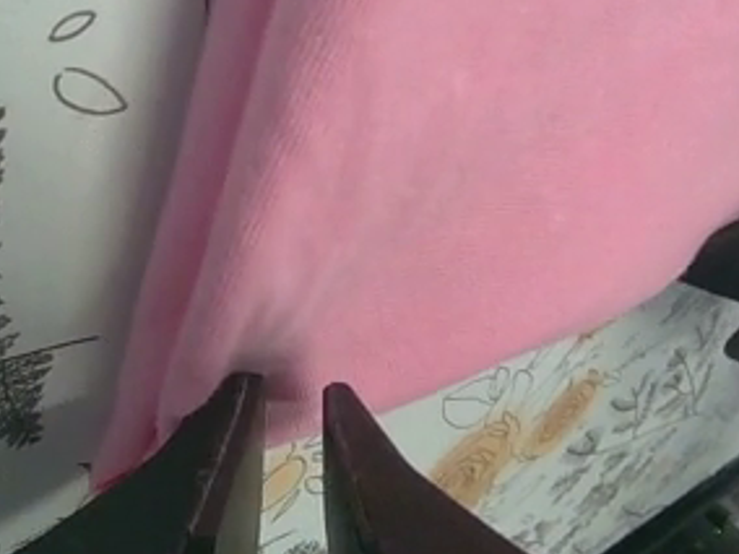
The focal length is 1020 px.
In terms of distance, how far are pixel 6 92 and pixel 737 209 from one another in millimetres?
194

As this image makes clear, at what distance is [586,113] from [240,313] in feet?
0.210

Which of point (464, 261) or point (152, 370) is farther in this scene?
point (464, 261)

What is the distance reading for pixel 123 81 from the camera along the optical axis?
4.10 inches

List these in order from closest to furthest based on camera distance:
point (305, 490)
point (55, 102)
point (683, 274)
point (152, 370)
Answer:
point (55, 102), point (152, 370), point (305, 490), point (683, 274)

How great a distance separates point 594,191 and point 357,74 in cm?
7.4

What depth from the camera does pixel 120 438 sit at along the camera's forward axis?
0.443 feet

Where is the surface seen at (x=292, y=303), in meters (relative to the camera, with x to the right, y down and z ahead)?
(-0.010, 0.003, 0.130)

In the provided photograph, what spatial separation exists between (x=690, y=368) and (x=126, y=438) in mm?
249

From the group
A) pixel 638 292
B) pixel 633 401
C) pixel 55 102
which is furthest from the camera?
pixel 633 401

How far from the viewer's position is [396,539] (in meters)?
0.086

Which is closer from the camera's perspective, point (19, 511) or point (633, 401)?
point (19, 511)

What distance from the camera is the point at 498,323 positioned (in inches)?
6.99

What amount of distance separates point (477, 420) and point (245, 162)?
13.7 centimetres

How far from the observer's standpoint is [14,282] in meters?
0.109

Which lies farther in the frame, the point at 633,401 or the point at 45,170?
the point at 633,401

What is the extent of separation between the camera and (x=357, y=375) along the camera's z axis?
156 millimetres

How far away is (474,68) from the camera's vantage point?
127mm

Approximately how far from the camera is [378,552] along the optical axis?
82 mm

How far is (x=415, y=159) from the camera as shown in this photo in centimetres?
12.8

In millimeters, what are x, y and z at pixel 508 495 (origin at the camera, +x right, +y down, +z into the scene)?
(38, 60, 282)

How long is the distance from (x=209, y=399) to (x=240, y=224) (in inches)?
1.03

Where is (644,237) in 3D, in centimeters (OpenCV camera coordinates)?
(5.3, -0.8, 20.2)
